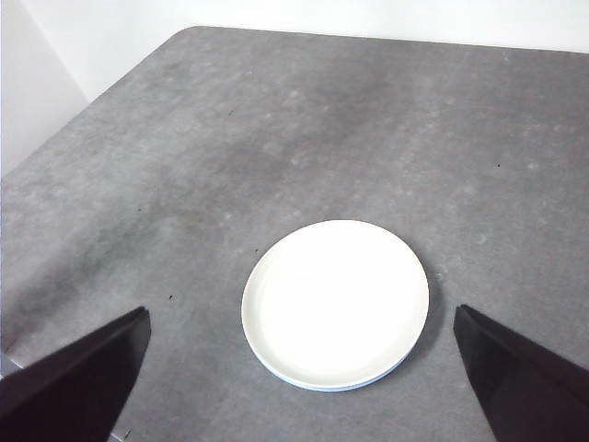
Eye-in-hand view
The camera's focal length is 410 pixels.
The white plate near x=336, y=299 lies ahead of the gripper tips, along the gripper axis, by 30.4 centimetres.
In the left-right direction, the white plate is displaced from the claw by 3.9 centimetres right.
